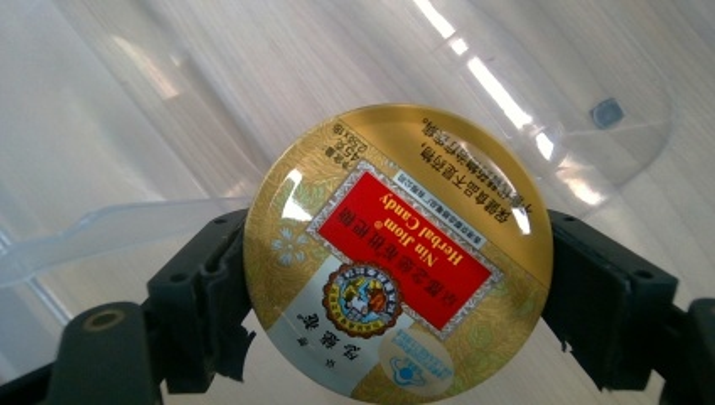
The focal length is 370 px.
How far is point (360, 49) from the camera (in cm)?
15.1
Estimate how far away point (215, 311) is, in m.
0.067
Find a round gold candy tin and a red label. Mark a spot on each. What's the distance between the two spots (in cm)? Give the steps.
Round gold candy tin: at (398, 248), depth ≈ 7.2 cm
Red label: at (376, 228), depth ≈ 7.2 cm
Offset in the image plane ≈ 0.6 cm
Depth offset = 7.2 − 7.2 = 0.0 cm
Total distance = √(offset in the image plane² + depth offset²) = √(0.6² + 0.0²) = 0.6 cm
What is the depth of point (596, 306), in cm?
6.9
